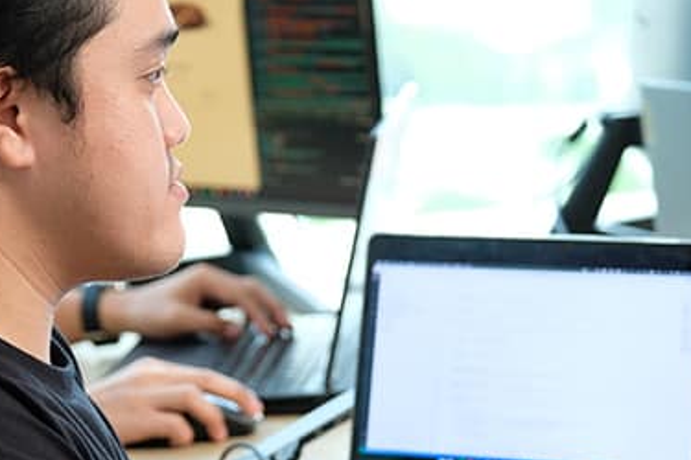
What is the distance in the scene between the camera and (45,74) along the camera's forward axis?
1.19 metres

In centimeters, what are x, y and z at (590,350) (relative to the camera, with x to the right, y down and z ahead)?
(22, 11, 161)

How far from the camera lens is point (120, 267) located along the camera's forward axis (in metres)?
1.28

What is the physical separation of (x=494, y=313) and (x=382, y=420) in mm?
147

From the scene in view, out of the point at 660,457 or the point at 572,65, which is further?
the point at 572,65

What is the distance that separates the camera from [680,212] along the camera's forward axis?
2.19 metres

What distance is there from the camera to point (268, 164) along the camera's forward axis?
242cm

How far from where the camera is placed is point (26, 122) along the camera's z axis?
1198mm

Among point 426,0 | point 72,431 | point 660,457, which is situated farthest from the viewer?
point 426,0

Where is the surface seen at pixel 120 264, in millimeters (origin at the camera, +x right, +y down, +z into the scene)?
(-161, 24, 1277)

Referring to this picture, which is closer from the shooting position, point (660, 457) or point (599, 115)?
point (660, 457)

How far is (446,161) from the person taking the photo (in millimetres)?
3535

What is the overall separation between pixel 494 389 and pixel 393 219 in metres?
0.74

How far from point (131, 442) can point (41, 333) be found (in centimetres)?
68

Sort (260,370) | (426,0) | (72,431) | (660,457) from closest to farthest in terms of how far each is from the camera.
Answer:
(72,431), (660,457), (260,370), (426,0)

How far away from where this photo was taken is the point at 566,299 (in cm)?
162

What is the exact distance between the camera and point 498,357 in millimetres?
1641

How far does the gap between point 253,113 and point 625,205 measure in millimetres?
550

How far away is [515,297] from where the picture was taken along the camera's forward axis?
1.64 m

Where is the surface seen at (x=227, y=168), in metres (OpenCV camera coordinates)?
(-0.16, -0.08, 2.46)

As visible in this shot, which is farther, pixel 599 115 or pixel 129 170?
pixel 599 115

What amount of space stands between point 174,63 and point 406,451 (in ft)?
3.07

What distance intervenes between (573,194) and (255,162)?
45cm
